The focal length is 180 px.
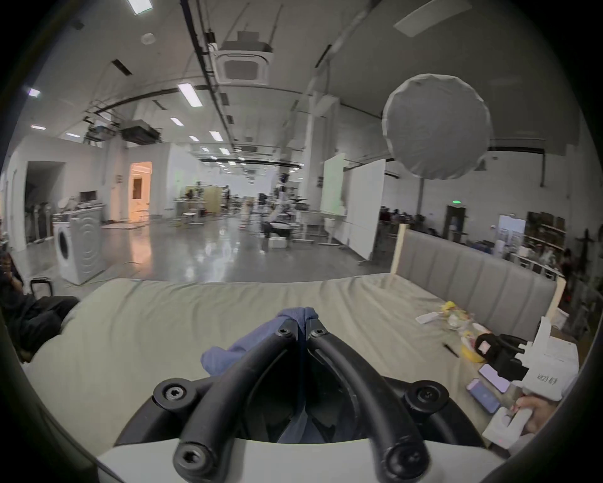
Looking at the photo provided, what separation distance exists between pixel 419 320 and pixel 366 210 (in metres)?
2.671

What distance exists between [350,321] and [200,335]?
1.846 ft

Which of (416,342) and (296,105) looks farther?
(296,105)

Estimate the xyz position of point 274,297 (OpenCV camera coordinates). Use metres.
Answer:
(-0.129, 0.261, 0.808)

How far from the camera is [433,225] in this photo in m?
6.750

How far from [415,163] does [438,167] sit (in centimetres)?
19.3

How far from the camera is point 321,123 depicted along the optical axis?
546.8cm

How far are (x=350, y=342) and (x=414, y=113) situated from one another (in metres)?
1.364

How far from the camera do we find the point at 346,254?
3516 mm

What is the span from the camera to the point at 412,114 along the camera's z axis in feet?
2.751

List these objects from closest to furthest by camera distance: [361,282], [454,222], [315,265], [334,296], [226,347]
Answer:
[226,347]
[334,296]
[361,282]
[315,265]
[454,222]

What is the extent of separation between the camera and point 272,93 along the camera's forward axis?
4.961m

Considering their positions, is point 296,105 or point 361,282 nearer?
point 361,282

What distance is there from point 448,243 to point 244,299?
118.2 cm

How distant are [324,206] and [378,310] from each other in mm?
3956

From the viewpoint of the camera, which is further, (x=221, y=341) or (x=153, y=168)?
(x=153, y=168)

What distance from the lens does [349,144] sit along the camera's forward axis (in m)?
7.125

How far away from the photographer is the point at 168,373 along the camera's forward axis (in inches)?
11.86

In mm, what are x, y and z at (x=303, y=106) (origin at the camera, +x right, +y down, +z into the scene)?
(67, -5170, 5567)

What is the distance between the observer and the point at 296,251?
11.308 ft

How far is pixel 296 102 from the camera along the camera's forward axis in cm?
538.8

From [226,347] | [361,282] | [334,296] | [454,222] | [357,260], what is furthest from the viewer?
[454,222]

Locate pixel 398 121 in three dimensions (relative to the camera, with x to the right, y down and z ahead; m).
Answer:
(0.655, -0.820, 0.923)
